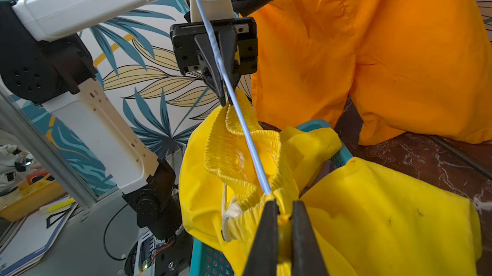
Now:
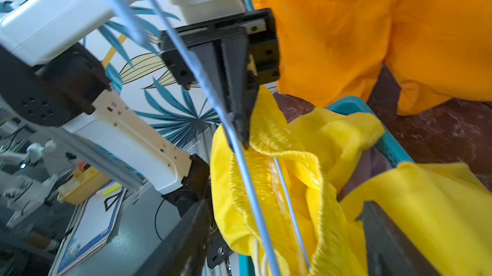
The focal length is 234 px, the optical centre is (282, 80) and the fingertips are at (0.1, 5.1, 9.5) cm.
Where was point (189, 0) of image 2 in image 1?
out of view
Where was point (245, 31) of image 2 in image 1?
[235, 29]
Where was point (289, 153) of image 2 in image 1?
[257, 132]
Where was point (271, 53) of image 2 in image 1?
[251, 49]
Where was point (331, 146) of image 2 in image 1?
[295, 155]
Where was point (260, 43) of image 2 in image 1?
[244, 40]
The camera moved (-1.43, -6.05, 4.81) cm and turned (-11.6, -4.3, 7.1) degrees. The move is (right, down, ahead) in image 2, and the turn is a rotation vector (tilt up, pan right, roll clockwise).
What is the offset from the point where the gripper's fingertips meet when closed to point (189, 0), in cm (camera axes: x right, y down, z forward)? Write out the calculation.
Same point in image 1: out of view, so can't triangulate
Depth: about 15.1 cm
Right of the camera: about -6.0 cm
Down from the camera: about -4.8 cm
From the fingertips = (right, down, depth) - fingertips = (-6.0, -4.8, 15.1) - (0.1, 5.1, 9.5) = (-6.1, -9.9, 5.6) cm
Is that point where the fingertips would close? no
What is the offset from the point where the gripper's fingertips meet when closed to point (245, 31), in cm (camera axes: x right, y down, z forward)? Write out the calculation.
Same point in image 1: (235, 29)
Lens distortion: small
With the camera's turn undone = (235, 29) rotated by (11.6, 4.3, -7.1) degrees = (241, -17)
Disparity in y = -17 - 31 = -48 px
Pixels from centre = -17 - 80 = -97 px
Depth = (focal length * move down - pixels from centre * move ahead) / disparity = (234 * (-6.05) - (-97) * 4.81) / (-48) = (-1415.7 - (-466.57)) / (-48) = -949.13 / (-48) = 19.8 cm
Right of the camera: about -3.2 cm
Down from the camera: about -3.9 cm
From the fingertips = (right, down, depth) - fingertips = (-3.2, -3.9, 19.8) - (0.1, 5.1, 9.5) = (-3.3, -9.0, 10.3) cm
Is that point where the fingertips would close? no
